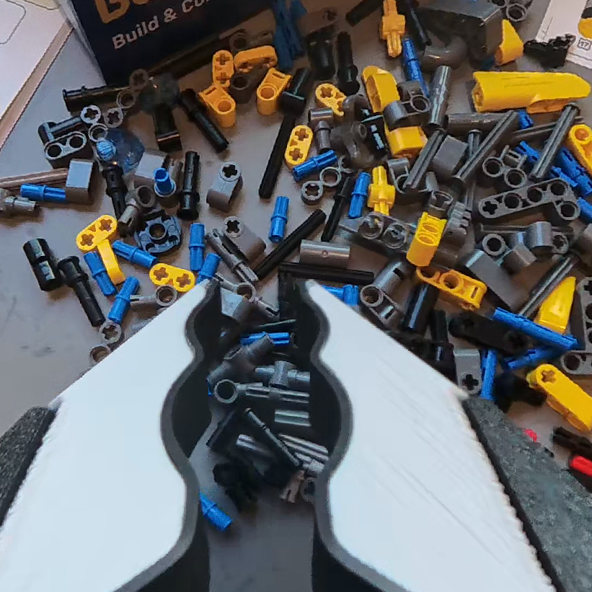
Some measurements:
From where the picture was taken, the point at (376, 482) is about 0.080 m away.
From the point at (319, 164) to the point at (63, 357) it is 0.107 m.
Looking at the point at (522, 453) and the point at (277, 290), the camera sits closer to the point at (522, 453).
Measured from the camera, the point at (37, 349) is 0.185 m away.
